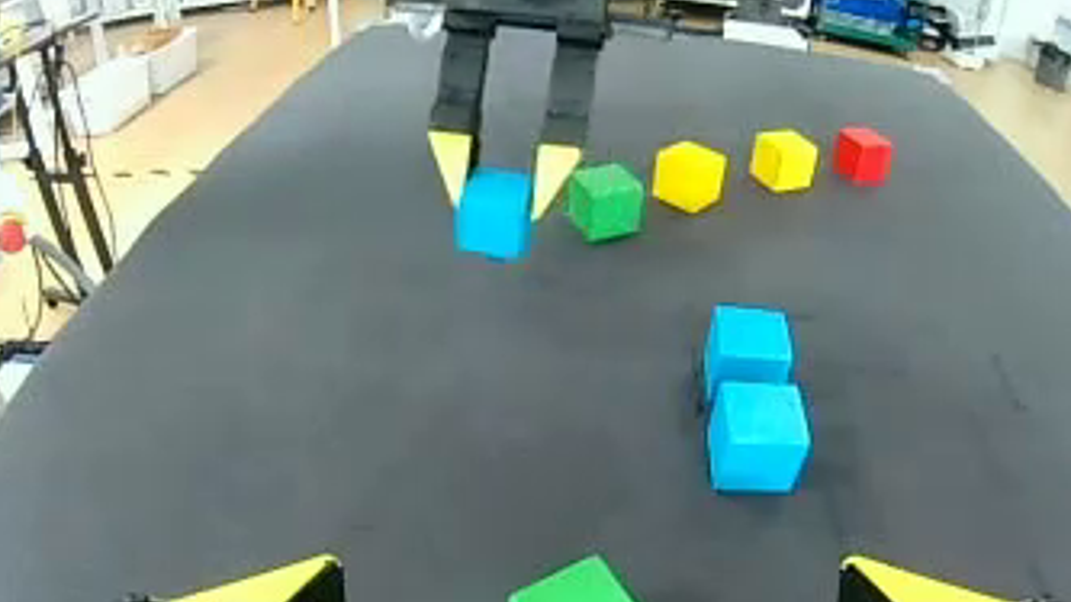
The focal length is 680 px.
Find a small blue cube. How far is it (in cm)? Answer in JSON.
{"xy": [757, 420], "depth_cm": 23.6}
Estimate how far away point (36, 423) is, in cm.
22.9
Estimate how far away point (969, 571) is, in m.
0.220
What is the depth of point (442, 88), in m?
0.300
